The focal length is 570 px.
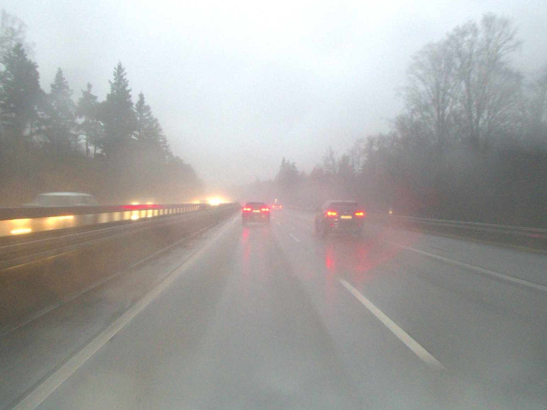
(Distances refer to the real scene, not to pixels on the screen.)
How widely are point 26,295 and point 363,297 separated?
521cm

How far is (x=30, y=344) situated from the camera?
6.25 metres

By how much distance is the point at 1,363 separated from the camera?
18.2 ft

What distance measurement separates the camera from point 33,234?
10.5 meters

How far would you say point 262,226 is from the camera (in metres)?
36.5

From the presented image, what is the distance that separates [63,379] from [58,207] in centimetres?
1717

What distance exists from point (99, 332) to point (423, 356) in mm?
3596

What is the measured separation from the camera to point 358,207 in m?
24.5

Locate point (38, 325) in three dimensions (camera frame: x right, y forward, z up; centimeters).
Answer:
(-281, 688, -138)

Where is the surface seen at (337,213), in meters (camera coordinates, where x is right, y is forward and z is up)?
(2.73, 24.43, -0.35)

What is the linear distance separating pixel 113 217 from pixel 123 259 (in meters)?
4.24

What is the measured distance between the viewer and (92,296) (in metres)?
9.10

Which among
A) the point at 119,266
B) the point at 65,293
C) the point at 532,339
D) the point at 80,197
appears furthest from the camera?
the point at 80,197

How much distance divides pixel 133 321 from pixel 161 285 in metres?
3.52

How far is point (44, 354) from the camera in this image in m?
5.71

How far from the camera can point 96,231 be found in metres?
14.1

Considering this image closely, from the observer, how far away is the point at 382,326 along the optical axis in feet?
23.8

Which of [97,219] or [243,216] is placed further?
[243,216]

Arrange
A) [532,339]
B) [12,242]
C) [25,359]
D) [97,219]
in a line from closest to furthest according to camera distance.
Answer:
1. [25,359]
2. [532,339]
3. [12,242]
4. [97,219]

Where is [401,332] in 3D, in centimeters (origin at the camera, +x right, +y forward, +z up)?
(152, 683, -145)

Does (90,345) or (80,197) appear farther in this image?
(80,197)

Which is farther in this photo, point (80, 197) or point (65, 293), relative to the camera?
point (80, 197)

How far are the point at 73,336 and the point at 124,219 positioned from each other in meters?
10.6
